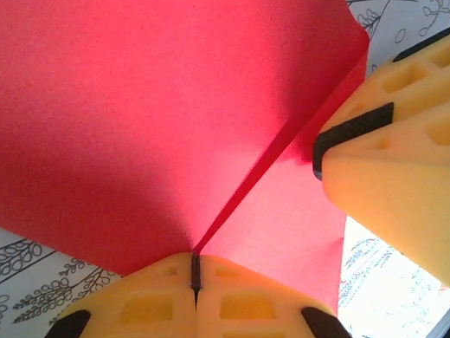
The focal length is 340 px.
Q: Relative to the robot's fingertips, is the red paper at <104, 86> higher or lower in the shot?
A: Higher
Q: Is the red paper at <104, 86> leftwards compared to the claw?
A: Yes
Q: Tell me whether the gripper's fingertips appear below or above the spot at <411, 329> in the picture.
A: Above
